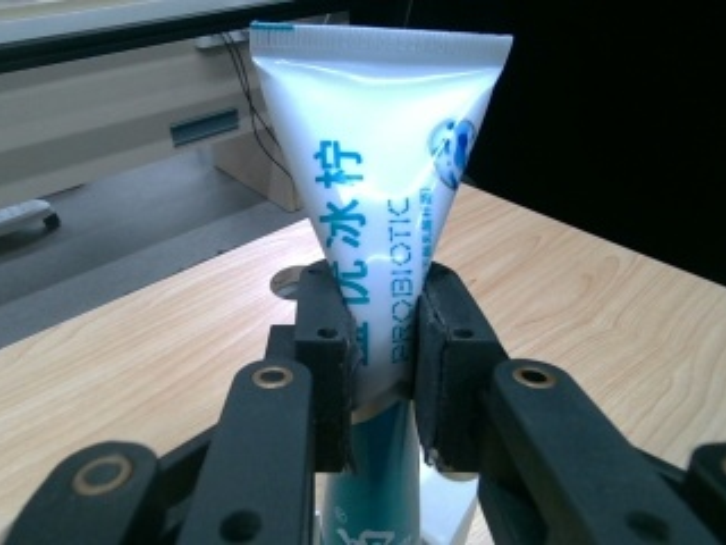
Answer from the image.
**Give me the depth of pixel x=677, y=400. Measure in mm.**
320

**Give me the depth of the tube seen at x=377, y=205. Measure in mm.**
81

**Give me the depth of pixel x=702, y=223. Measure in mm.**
823

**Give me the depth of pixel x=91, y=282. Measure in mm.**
1438

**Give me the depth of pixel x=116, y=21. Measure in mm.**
1063

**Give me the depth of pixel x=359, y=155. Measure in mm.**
79

